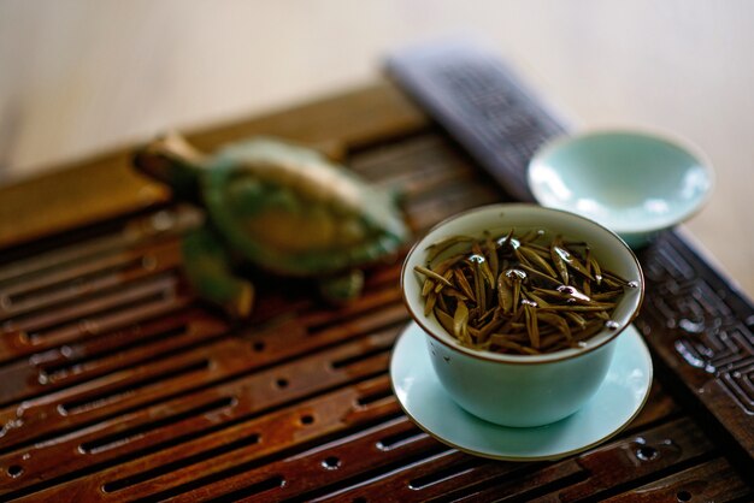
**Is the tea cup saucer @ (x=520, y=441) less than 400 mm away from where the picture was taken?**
no

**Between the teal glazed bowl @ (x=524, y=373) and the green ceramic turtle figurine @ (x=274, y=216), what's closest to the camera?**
the teal glazed bowl

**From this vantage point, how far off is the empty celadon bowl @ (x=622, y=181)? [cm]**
~65.7 cm

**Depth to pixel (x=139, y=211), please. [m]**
~0.736 m

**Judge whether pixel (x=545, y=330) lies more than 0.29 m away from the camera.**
yes

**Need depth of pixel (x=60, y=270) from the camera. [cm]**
~70.8 cm

